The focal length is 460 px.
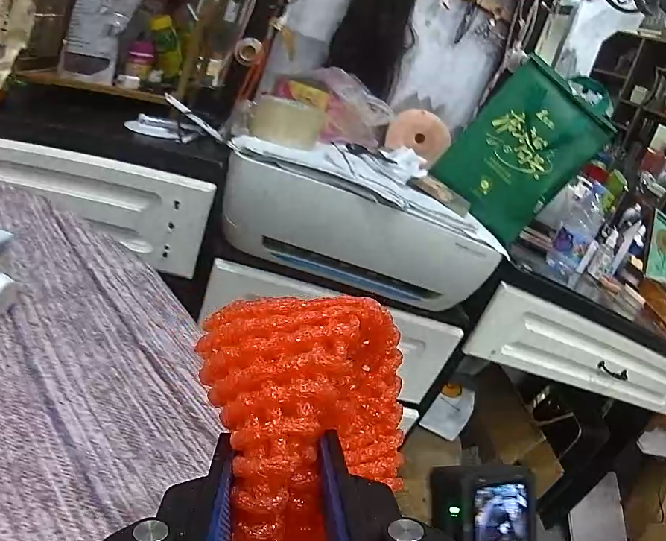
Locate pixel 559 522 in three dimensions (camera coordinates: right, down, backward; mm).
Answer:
(801, 814, -1248)

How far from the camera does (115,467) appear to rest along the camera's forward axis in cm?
19.3

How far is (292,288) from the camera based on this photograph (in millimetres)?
682

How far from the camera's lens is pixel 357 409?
119 mm

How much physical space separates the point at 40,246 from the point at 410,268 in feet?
1.575

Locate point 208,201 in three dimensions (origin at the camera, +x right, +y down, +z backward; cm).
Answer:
(-16.6, -9.6, -60.0)

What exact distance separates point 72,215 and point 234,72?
0.559 meters

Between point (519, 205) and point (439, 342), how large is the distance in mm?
276

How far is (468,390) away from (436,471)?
906 millimetres

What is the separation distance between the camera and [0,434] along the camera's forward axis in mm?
176

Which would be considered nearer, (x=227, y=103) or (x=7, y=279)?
(x=7, y=279)

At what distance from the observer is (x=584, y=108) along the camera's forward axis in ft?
2.212

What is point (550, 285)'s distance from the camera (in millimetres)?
737

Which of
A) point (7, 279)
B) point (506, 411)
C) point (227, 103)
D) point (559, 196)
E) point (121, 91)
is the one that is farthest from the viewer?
point (506, 411)

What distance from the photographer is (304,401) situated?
102mm

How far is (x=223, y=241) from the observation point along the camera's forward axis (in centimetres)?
64.9

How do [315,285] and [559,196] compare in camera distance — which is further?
[559,196]
